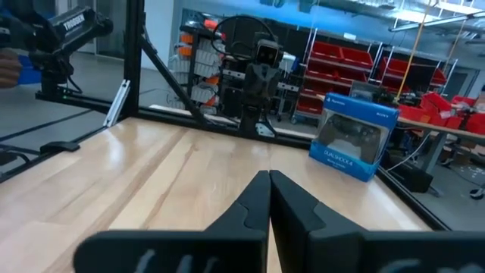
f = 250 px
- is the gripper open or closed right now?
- the gripper looks closed, with its fingers together.
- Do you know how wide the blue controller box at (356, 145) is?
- about 17 cm
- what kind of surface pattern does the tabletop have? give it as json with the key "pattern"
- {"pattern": "wood grain"}
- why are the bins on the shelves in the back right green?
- they're not green, the bins on those shelves are red.
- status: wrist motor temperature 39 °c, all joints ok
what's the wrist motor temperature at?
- the wrist motor is at 39 °c.
